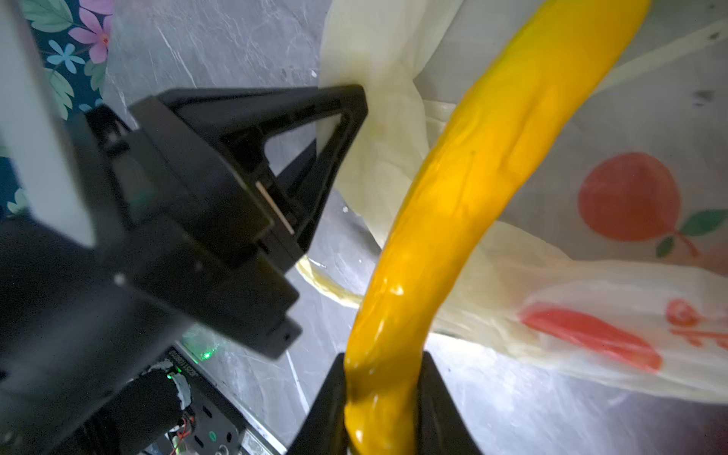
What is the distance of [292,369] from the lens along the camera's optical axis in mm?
237

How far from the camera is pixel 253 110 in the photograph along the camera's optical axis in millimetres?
91

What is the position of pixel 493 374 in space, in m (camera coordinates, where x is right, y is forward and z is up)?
(0.076, 0.172, -0.097)

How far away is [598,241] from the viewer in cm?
14.4

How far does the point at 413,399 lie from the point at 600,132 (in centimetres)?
15.9

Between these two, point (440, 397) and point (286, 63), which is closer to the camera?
point (440, 397)

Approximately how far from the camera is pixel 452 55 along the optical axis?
163 millimetres

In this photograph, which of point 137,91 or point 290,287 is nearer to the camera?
point 290,287

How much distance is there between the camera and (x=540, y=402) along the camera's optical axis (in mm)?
163

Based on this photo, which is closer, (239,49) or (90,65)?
(239,49)

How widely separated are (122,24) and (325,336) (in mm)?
401

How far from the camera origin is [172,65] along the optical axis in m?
0.27

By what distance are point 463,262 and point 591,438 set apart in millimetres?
171

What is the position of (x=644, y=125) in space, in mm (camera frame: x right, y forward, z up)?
(137, 133, 46)

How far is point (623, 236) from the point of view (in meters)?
0.14

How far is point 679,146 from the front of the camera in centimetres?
12.9

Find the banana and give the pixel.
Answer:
[472, 177]

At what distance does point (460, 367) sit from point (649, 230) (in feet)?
0.44
